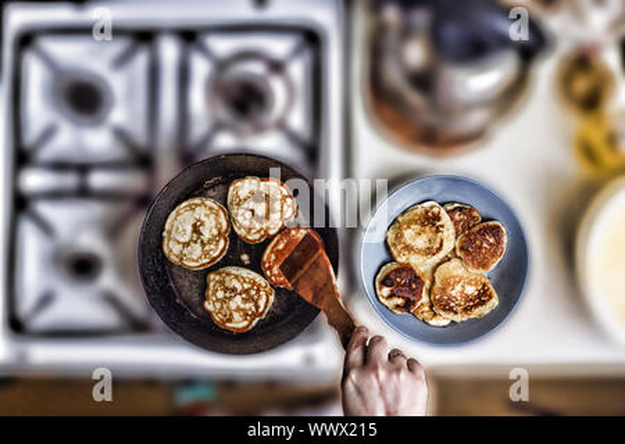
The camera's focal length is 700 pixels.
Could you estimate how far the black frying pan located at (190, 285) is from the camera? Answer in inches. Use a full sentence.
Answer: The estimated depth of the black frying pan located at (190, 285) from the camera is 36.0 in.
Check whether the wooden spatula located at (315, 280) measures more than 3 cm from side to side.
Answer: Yep
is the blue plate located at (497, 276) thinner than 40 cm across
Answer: Yep
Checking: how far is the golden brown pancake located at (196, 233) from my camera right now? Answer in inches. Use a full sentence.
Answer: The distance from the camera to the golden brown pancake located at (196, 233) is 35.1 in.
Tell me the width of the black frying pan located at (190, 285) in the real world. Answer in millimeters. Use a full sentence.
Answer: The span of the black frying pan located at (190, 285) from edge to edge is 258 mm.
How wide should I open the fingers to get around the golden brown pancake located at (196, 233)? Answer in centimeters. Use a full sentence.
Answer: The true width of the golden brown pancake located at (196, 233) is 8.5 cm.
